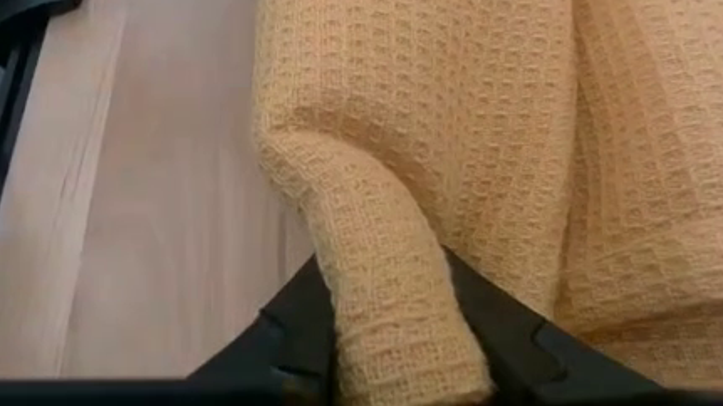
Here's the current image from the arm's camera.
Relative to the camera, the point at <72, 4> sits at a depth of 7 inches.
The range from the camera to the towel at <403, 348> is 3 inches.
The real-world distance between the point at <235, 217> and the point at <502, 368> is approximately 3 inches.
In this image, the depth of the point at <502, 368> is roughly 3 inches.
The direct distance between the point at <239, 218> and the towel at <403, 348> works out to 3 inches.
